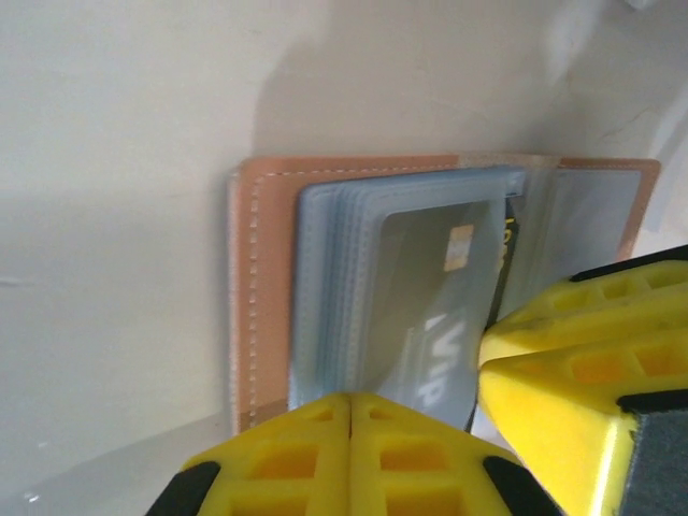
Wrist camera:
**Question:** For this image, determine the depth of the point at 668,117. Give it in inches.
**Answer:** 7 inches.

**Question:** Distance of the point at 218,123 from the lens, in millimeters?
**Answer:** 70 millimeters.

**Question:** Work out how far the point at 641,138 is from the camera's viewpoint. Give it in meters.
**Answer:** 0.17 meters.

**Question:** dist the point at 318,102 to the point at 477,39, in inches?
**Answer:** 2 inches.

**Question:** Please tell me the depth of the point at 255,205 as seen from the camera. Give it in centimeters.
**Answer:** 7 centimeters.

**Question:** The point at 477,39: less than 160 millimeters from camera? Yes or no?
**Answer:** Yes.

